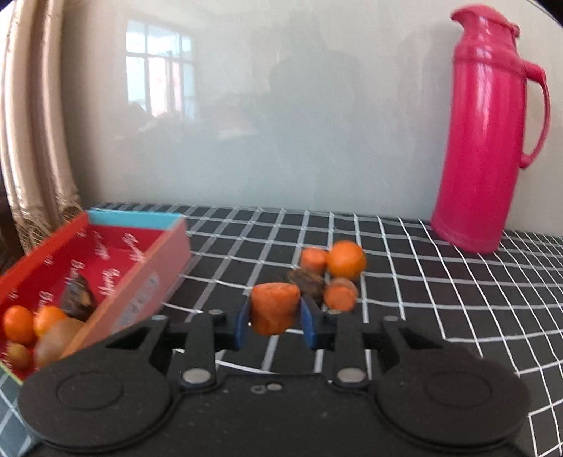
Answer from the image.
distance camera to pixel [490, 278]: 25.6 cm.
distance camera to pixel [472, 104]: 24.6 cm.
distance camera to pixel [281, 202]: 47.1 cm.
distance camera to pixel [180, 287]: 26.5 cm.
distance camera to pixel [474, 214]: 29.9 cm.
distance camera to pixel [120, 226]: 30.6 cm.
